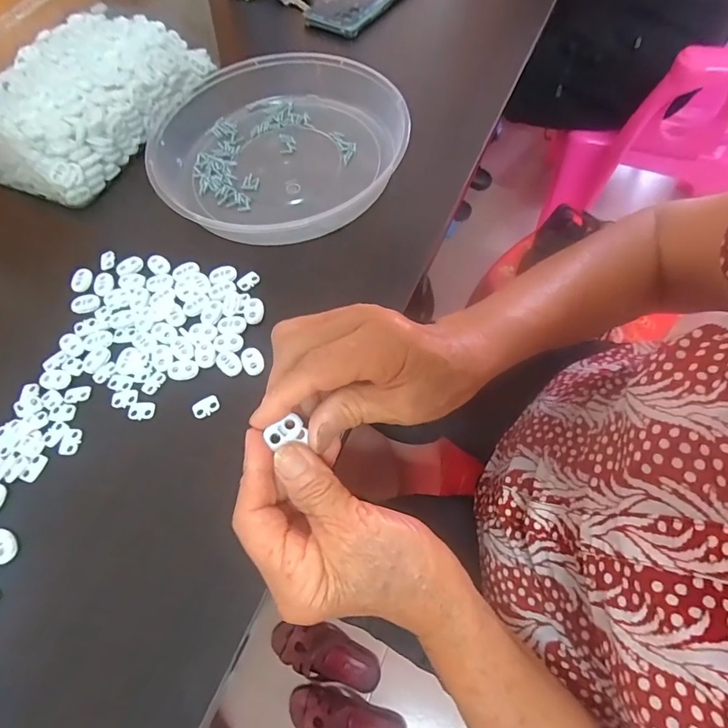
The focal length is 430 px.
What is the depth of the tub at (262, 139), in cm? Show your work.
Edges: (145, 149), (406, 149)
Actual size: about 24.9 cm
Apparent size = 406 - 145 = 261 px
Distance from the camera = focal length * actual size / apparent size = 430 * 24.9 / 261 = 41.0 cm
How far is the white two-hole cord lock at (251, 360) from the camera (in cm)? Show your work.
Edges: (252, 347), (252, 376)
Actual size: about 2.1 cm
Apparent size = 376 - 347 = 29 px
Distance from the camera = focal length * actual size / apparent size = 430 * 2.1 / 29 = 31.1 cm
